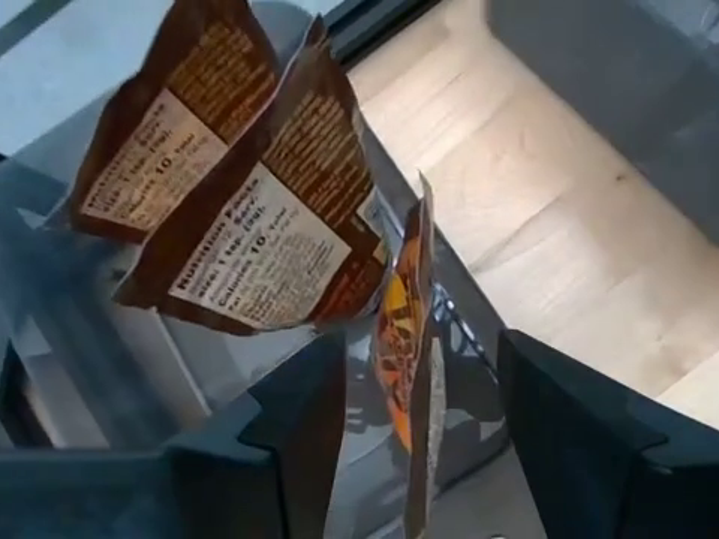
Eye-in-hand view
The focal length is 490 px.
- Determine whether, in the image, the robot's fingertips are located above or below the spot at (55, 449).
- Above.
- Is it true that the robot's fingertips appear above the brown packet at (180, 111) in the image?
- No.
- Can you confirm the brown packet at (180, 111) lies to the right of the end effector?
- No.
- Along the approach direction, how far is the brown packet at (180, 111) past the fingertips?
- 3.1 centimeters.
